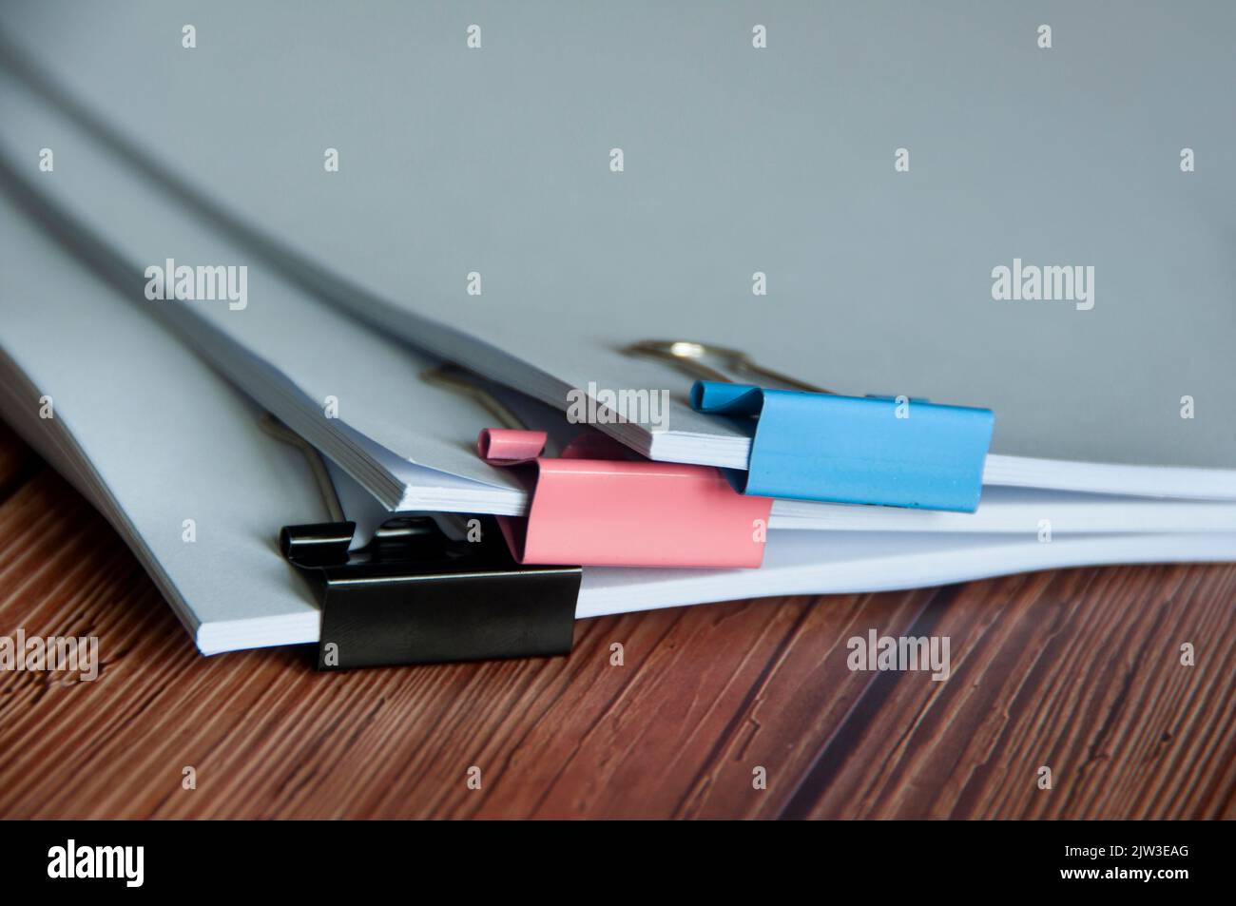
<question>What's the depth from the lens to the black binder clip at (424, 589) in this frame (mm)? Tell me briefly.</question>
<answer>About 181 millimeters.</answer>
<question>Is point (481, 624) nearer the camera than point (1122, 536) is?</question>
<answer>yep</answer>
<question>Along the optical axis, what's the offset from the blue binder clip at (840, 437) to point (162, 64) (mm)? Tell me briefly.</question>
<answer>71 millimeters.</answer>
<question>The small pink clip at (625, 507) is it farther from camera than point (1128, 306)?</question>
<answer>nope</answer>
